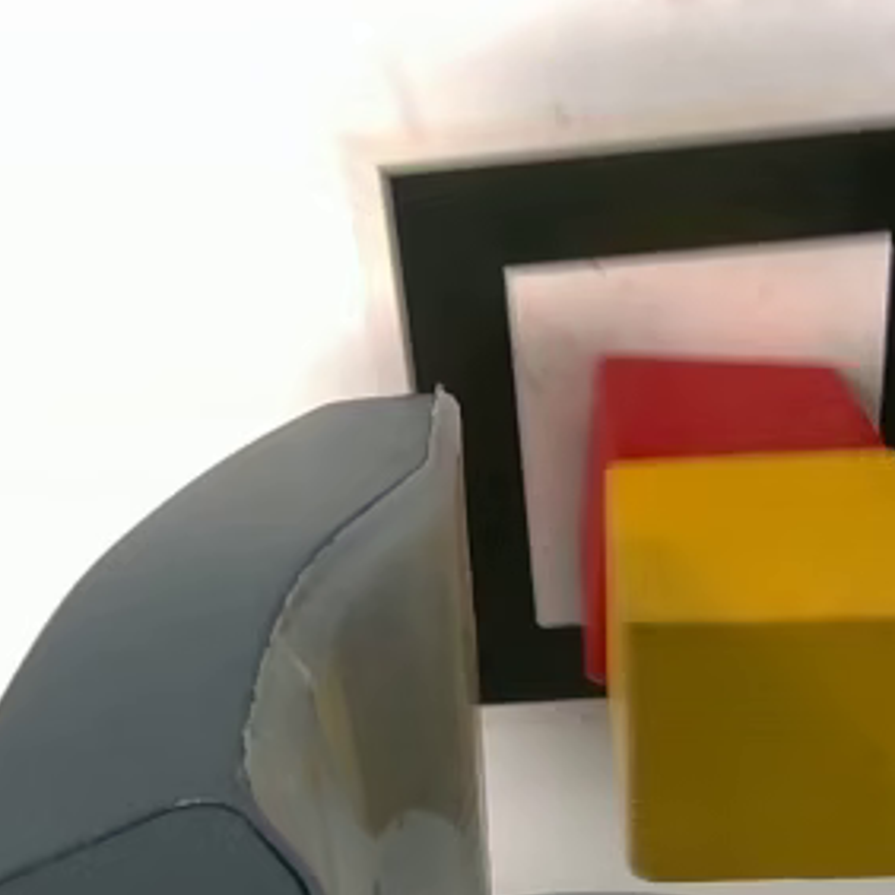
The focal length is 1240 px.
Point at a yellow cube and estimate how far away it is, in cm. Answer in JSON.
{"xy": [785, 668], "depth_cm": 14.3}
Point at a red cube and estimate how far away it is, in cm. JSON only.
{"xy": [728, 414], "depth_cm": 18.9}
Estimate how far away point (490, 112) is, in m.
0.19
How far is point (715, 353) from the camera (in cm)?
20.7
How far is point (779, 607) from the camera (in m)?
0.14
